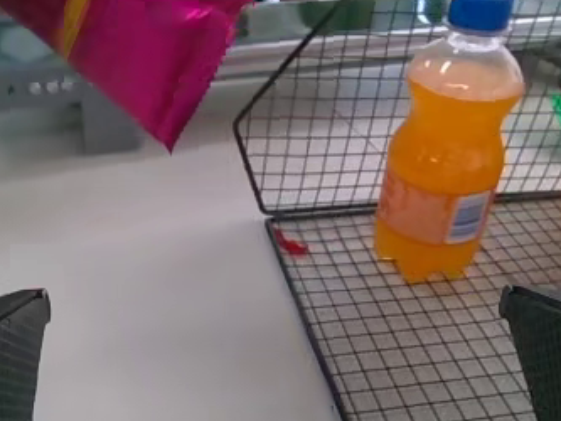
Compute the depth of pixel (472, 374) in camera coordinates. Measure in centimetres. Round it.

34 centimetres

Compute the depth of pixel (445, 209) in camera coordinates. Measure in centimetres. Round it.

36 centimetres

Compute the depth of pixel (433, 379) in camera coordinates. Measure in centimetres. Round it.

33 centimetres

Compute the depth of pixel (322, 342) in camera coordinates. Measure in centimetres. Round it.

35 centimetres

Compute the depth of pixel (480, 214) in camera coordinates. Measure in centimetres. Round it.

37 centimetres

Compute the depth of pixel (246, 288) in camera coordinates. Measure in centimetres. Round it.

38 centimetres

